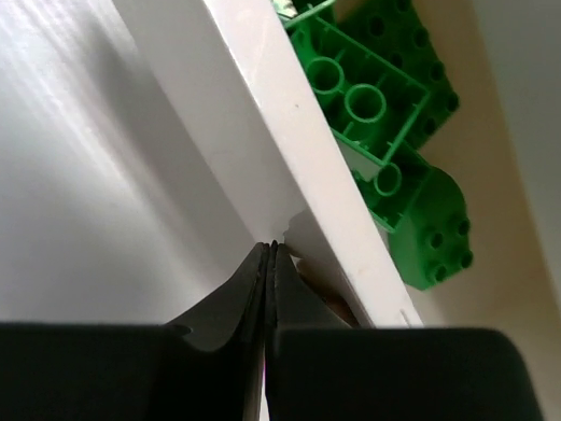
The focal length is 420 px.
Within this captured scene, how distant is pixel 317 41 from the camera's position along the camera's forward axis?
0.525 ft

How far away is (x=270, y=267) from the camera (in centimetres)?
11.9

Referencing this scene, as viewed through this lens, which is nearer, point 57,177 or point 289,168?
point 289,168

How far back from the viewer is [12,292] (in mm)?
205

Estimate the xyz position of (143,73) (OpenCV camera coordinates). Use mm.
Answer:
(-69, -69, 214)

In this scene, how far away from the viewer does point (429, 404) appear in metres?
0.03

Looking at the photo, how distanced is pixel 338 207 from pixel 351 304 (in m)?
0.03

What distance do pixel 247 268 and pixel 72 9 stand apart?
16.1 centimetres

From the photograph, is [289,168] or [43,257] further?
[43,257]

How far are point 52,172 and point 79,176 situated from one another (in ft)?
0.04

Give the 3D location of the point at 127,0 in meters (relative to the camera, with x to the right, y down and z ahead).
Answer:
(-0.049, -0.068, 0.135)

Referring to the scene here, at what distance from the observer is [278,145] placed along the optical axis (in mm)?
89

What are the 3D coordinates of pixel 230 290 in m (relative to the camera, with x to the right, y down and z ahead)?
(-0.012, 0.019, 0.100)

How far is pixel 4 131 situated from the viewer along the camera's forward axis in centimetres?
19.2

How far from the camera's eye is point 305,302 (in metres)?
0.09

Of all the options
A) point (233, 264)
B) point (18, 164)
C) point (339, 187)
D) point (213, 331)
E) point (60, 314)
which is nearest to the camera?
point (213, 331)

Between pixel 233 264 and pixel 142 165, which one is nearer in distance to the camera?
pixel 142 165

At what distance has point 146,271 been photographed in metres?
0.23

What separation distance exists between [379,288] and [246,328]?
0.04 metres

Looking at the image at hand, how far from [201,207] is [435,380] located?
0.713ft

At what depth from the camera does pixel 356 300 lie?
102 mm

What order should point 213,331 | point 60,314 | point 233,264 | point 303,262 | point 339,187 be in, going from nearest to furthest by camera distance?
1. point 213,331
2. point 339,187
3. point 303,262
4. point 60,314
5. point 233,264

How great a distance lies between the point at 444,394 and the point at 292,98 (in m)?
0.07
